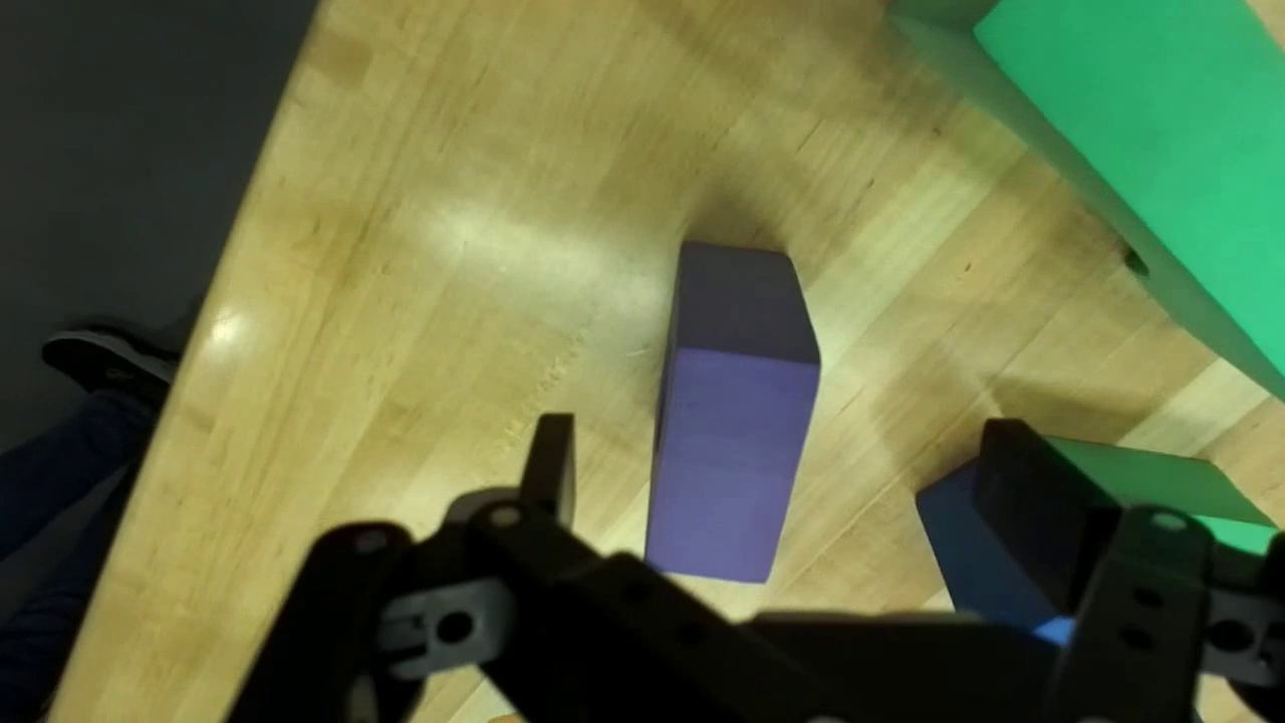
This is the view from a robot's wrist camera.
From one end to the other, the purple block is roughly four inches.
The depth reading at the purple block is seven inches.
